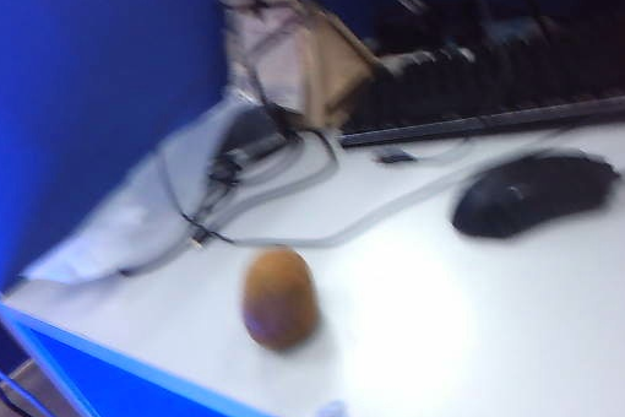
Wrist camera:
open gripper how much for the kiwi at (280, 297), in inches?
roughly 2.0 in
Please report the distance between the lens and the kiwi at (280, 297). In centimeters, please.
roughly 34.8 cm
